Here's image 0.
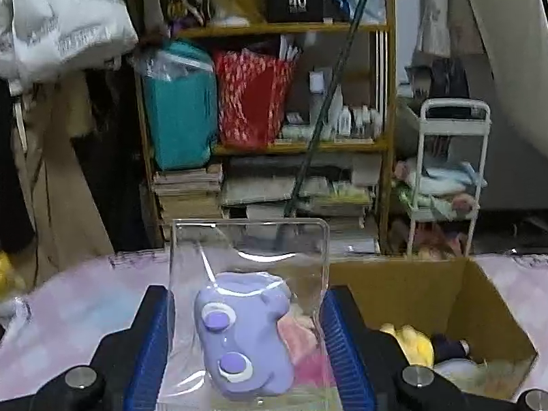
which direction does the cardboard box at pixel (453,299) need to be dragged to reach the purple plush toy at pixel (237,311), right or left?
left
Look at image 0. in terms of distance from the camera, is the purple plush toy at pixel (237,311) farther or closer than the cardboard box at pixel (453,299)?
closer
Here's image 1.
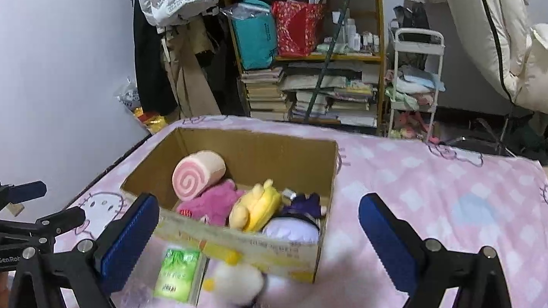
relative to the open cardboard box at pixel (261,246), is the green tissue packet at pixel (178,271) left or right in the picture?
left
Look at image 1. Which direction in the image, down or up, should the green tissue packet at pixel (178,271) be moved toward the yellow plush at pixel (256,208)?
up
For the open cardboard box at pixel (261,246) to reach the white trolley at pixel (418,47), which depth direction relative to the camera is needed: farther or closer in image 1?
farther
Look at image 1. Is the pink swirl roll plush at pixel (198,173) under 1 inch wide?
No
